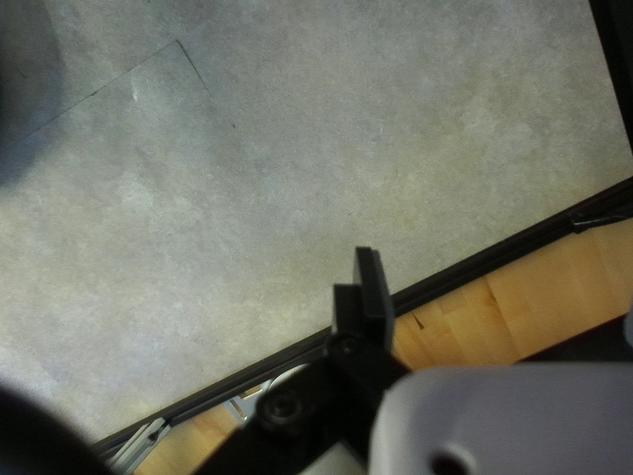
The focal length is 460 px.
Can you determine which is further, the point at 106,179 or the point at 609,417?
the point at 106,179

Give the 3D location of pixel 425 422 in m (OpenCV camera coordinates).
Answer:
(0.016, 0.027, 0.070)

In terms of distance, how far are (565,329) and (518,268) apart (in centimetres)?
9.8

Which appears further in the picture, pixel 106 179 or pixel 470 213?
pixel 470 213

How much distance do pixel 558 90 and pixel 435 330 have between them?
257 millimetres

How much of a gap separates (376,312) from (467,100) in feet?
1.118

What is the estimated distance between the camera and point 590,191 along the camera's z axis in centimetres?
44.4

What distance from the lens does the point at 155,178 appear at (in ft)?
1.337

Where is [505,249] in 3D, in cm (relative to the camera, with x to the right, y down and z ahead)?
(18.1, 1.1, 45.5)

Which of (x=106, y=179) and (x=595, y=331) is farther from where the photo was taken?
(x=595, y=331)

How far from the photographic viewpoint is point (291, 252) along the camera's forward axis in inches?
17.53

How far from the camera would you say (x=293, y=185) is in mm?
420

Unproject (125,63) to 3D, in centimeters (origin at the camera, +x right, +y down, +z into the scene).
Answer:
(-15.5, -14.1, 37.0)

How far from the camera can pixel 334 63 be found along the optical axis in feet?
1.254

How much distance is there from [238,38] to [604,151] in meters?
0.339

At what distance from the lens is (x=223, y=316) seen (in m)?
0.468

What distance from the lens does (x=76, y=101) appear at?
37.8 cm

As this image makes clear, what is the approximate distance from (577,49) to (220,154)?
1.027 ft

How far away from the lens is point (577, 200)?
0.446 metres

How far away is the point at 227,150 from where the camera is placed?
15.85 inches

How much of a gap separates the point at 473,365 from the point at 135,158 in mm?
411

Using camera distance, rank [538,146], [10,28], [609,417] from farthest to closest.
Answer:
[538,146] > [10,28] > [609,417]

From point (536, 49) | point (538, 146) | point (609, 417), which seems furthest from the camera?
point (538, 146)
